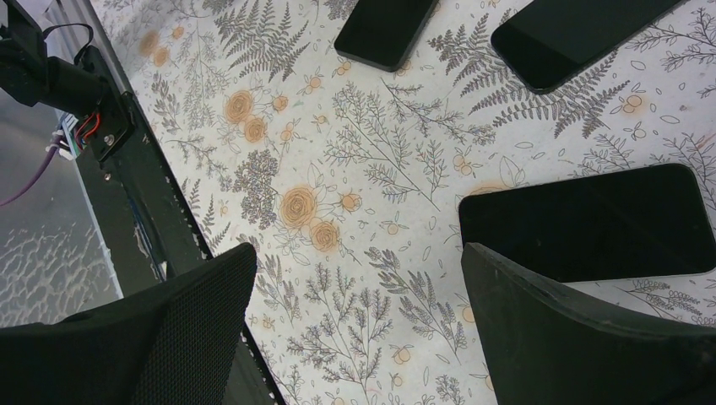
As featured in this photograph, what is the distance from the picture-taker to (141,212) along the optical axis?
0.435 m

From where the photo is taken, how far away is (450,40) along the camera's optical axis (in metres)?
0.318

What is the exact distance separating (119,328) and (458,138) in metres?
0.274

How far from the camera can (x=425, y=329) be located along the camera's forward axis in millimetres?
279

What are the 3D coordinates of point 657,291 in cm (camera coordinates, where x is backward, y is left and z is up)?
(-22.7, -18.6, -5.3)

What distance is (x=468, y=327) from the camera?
267mm

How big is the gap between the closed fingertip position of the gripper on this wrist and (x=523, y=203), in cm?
16.3

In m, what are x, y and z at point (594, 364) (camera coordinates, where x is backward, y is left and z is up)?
(-0.066, -0.043, -0.029)

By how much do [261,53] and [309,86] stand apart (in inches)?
3.38

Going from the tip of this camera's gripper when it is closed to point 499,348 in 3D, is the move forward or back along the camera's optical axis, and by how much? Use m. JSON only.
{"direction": "back", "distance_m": 0.037}

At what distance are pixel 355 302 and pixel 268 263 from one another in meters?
0.097

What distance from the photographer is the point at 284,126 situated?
0.374 metres

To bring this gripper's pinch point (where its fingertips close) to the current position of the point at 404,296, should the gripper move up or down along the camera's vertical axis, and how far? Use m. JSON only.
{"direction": "down", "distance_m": 0.053}

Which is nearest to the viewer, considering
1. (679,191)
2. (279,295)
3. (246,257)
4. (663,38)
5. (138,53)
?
(246,257)

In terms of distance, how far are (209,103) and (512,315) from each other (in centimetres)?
42.1

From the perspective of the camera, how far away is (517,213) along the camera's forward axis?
0.859 ft

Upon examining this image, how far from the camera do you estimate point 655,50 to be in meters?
0.253

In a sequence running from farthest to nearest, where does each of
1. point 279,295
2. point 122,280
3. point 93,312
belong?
1. point 122,280
2. point 279,295
3. point 93,312

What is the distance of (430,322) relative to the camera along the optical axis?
27.9 cm

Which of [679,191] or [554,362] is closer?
[554,362]

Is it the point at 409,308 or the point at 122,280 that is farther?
the point at 122,280

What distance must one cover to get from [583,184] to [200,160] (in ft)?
1.233

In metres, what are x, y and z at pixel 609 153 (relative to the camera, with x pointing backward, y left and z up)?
(-0.253, -0.173, 0.037)

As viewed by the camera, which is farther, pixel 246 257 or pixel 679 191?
pixel 679 191

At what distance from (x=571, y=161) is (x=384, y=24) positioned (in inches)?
8.06

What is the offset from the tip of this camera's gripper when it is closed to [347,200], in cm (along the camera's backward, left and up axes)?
(-17.9, 1.2, 2.4)

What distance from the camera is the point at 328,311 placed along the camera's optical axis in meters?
0.315
